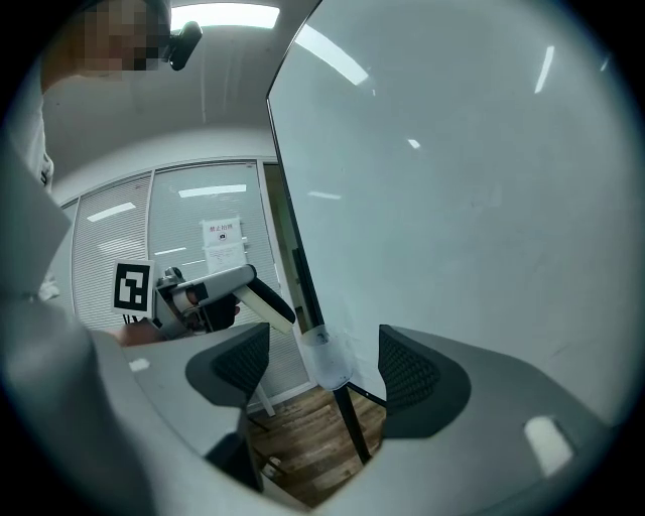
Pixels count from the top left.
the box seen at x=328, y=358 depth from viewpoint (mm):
218
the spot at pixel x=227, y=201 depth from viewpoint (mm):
1186
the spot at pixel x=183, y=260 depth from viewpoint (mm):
950
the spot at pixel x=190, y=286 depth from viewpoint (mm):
136
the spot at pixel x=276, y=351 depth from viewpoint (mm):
1127
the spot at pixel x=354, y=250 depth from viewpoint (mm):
205
